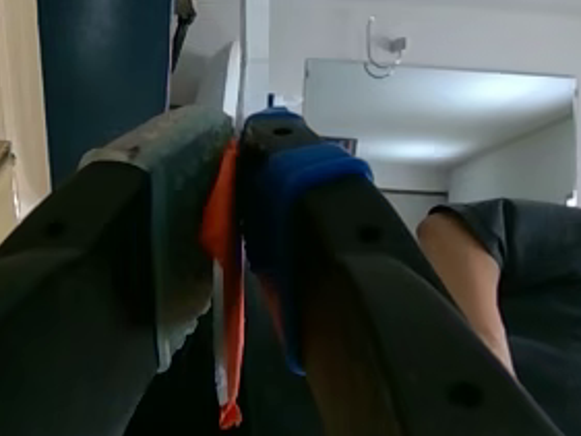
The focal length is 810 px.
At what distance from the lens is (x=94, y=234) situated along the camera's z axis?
92 mm

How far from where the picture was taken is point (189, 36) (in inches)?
98.92

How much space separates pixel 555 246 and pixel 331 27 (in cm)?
172.3

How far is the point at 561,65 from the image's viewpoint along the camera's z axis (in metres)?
2.481

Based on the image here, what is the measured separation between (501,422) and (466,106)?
8.898 feet

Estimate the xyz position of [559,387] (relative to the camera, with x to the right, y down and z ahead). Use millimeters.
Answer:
(303, 189, 930)

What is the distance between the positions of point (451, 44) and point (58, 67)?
2.094 meters

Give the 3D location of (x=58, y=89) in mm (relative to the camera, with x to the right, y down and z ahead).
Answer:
(-164, -91, 572)

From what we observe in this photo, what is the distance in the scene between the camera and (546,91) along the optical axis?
2513 mm

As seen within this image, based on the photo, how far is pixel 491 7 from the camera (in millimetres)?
2480

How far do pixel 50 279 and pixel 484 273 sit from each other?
86.0cm

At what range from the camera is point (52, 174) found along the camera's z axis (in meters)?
0.594

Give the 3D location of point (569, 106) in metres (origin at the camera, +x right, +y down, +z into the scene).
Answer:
(0.877, -0.351, 2.497)

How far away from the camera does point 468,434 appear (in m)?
0.066

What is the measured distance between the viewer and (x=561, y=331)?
93.8 cm

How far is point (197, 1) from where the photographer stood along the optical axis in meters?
2.507
